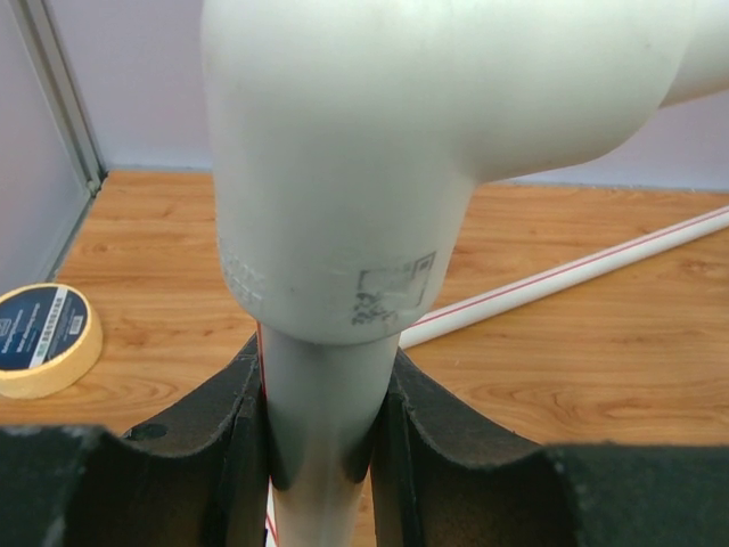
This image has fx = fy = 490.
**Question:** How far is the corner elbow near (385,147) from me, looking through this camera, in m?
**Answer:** roughly 0.052 meters

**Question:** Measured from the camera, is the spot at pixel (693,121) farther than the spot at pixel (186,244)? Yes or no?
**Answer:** yes

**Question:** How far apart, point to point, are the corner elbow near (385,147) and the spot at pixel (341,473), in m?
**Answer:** roughly 0.081 meters

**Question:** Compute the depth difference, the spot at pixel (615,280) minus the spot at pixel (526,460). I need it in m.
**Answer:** roughly 0.542 meters

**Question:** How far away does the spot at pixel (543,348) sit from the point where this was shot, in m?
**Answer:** roughly 0.505 meters

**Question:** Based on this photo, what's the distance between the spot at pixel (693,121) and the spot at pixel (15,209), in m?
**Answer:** roughly 0.836 meters

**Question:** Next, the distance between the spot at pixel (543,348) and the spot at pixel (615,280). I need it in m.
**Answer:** roughly 0.147 meters

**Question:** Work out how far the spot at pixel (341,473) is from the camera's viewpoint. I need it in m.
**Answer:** roughly 0.108 meters

